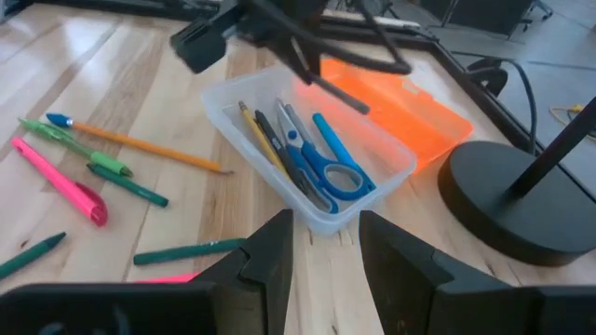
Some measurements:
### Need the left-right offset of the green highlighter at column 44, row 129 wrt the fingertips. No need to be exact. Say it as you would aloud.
twenty-six centimetres left

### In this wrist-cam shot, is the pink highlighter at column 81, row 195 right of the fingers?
no

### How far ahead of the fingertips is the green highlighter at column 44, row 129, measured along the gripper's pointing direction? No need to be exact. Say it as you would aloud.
nineteen centimetres

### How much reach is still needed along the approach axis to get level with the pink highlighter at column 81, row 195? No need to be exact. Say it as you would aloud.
twelve centimetres

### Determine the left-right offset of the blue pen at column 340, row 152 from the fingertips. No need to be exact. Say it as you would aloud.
three centimetres right

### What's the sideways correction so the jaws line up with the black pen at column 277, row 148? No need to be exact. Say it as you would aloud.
three centimetres left

